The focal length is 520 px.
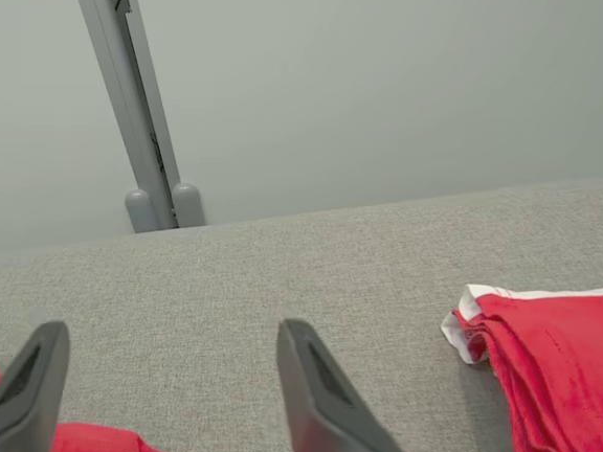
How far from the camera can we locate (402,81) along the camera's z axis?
26.06 inches

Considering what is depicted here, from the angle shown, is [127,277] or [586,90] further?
[586,90]

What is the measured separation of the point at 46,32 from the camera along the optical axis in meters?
0.586

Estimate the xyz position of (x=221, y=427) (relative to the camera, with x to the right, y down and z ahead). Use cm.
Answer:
(-3.6, 9.5, 23.5)

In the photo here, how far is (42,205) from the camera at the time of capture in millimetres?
704

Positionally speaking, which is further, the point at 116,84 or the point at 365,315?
the point at 116,84

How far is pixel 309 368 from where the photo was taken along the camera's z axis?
0.297 feet

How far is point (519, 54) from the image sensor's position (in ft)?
2.160

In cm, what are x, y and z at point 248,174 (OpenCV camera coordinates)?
(-7.2, -7.0, 71.0)

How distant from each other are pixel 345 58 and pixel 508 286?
15.68 inches

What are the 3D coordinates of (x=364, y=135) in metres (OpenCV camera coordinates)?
(0.072, -0.109, 0.694)

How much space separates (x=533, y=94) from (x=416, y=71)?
13.7 centimetres

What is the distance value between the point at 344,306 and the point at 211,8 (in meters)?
0.424

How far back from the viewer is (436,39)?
640mm

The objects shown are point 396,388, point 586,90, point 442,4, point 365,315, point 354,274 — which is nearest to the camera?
point 396,388

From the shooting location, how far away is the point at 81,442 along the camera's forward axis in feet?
0.622

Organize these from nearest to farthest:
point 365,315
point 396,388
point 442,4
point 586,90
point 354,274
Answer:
point 396,388 < point 365,315 < point 354,274 < point 442,4 < point 586,90

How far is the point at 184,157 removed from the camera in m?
0.688

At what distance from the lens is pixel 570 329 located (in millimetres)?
227

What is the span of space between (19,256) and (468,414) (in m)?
0.346

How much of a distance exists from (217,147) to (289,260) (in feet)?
1.203

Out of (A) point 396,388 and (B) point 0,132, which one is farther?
(B) point 0,132

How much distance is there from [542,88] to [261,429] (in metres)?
0.582
